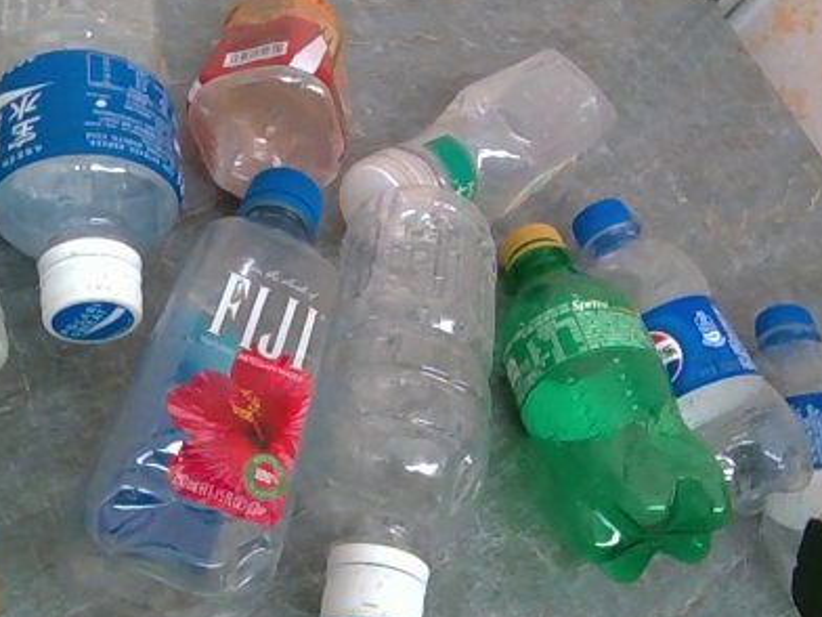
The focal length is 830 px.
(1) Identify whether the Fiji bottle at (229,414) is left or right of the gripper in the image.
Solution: left
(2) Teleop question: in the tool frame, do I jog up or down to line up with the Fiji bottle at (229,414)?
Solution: down
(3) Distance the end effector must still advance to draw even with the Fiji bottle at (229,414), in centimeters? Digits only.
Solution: 12.0
